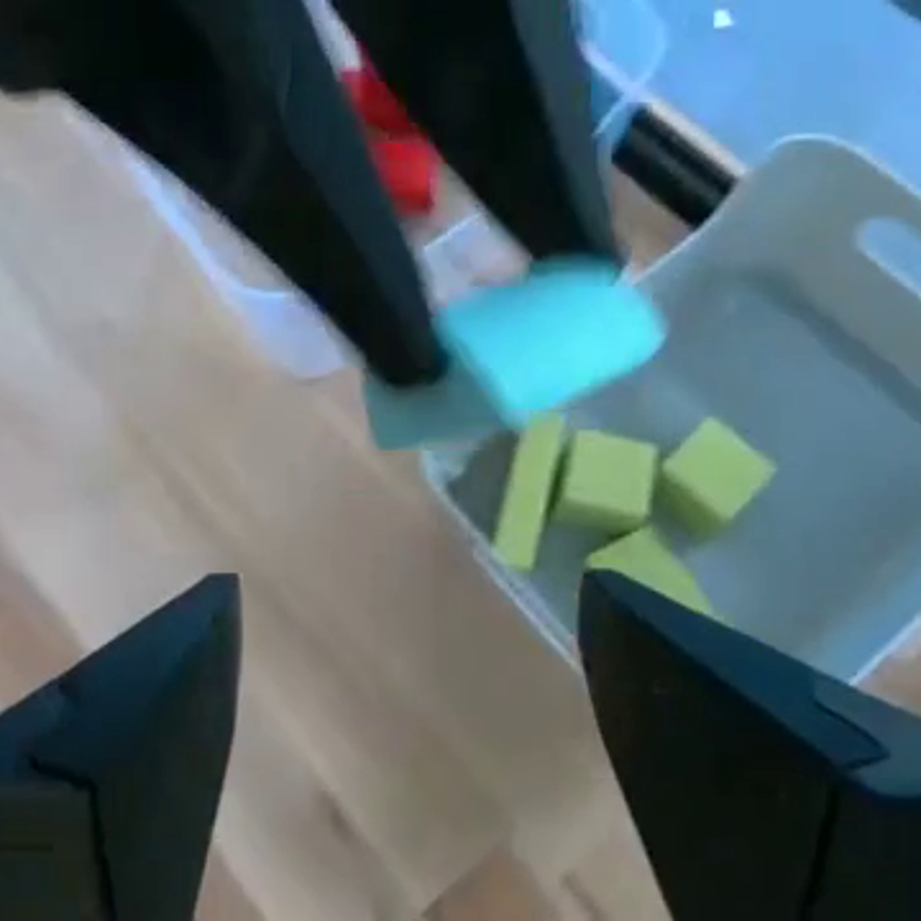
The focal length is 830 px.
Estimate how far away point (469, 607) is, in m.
0.324
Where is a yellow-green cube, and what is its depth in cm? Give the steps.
Pixel: (715, 472)
Opposite edges: (673, 514), (744, 444)
Apparent size = √((744 − 673)² + (514 − 444)²) = 100 px
True size ≈ 3.6 cm
Distance from the camera = focal length × true size / apparent size = 830 × 3.6 / 100 = 29.9 cm
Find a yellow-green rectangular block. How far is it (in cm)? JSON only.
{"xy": [525, 497], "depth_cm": 30.3}
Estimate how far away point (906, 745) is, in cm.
6.1
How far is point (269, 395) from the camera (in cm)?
36.3
